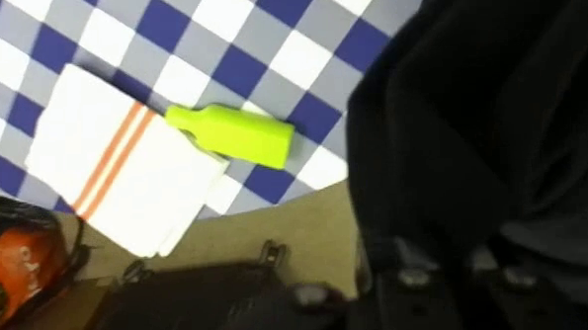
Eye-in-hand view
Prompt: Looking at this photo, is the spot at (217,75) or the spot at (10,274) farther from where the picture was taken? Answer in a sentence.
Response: The more distant is the spot at (10,274).

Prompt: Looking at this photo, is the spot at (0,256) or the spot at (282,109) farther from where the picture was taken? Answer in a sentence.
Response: The more distant is the spot at (0,256).

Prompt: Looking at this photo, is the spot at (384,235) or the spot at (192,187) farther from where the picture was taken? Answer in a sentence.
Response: The more distant is the spot at (192,187).

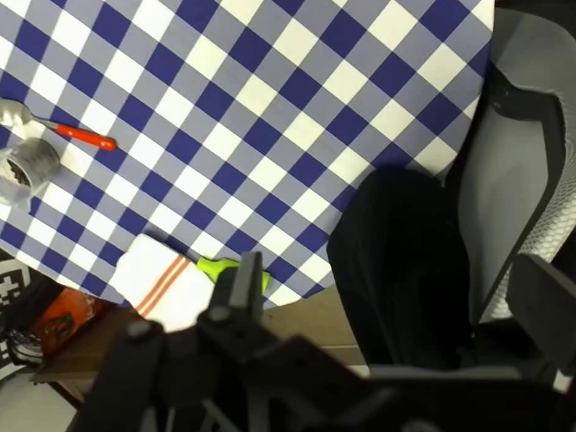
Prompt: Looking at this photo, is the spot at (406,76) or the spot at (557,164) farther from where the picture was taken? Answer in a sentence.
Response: The more distant is the spot at (406,76).

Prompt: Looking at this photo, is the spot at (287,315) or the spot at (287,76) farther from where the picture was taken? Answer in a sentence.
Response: The more distant is the spot at (287,315).

